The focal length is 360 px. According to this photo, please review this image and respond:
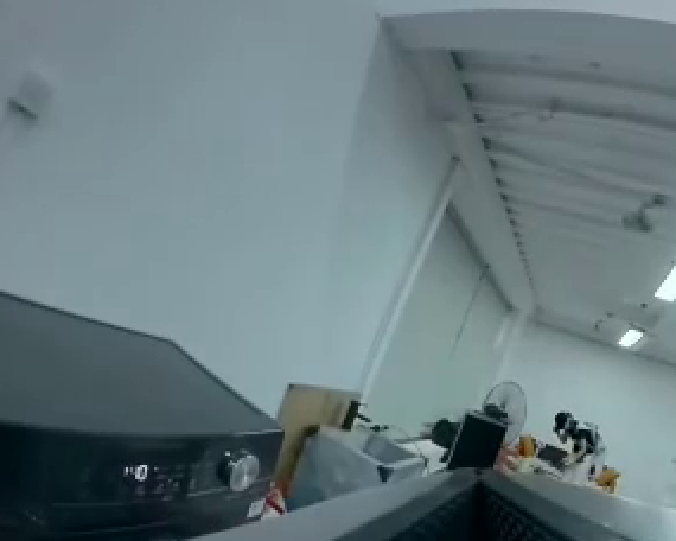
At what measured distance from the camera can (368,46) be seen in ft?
5.18

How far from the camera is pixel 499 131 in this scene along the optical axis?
2.27 m

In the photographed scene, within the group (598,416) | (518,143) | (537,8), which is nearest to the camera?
(537,8)

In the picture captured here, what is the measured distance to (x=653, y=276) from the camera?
2.64 meters

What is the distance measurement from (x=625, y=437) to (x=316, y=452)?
5.60 metres

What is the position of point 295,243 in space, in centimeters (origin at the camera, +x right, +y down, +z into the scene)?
(-18.7, -11.9, 162.7)

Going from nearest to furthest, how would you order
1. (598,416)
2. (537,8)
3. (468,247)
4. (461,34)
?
(537,8) < (461,34) < (468,247) < (598,416)

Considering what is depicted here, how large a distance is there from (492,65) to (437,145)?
0.64 metres

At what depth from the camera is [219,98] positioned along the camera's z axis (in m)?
1.20

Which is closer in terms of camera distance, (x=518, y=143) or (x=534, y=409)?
(x=518, y=143)

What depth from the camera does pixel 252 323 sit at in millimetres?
1559

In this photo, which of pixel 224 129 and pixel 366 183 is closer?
pixel 224 129

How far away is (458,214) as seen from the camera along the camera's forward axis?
3.17 metres

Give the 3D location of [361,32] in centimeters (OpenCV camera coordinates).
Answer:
(4.4, -109.1, 152.1)

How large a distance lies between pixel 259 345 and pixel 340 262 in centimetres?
58.1

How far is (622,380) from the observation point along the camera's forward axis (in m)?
4.54

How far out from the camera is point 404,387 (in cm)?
314.0

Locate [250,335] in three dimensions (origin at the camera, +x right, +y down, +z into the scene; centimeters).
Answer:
(-37.5, 26.9, 155.9)

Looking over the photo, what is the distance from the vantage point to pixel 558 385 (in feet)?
16.79

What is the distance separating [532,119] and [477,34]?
2.933 ft

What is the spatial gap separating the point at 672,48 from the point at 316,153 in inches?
58.87

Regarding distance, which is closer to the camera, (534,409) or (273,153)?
(273,153)

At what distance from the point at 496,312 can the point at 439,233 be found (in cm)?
265.4
